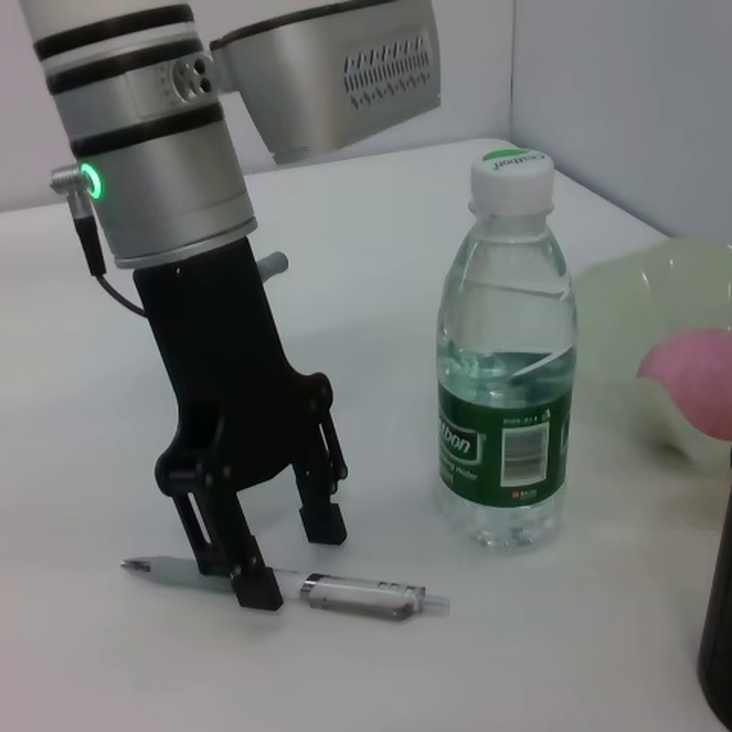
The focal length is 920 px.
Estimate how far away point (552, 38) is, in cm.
82.6
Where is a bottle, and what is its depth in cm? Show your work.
Pixel: (507, 321)
Edges: (438, 348), (573, 349)
Span in the image = √((573 − 438)² + (349 − 348)²) = 135 px
Physical span ≈ 5.6 cm
Depth = focal length × physical span / span in the image = 920 × 5.6 / 135 = 38.2 cm
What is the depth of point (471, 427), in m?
0.39
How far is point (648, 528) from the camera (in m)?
0.44
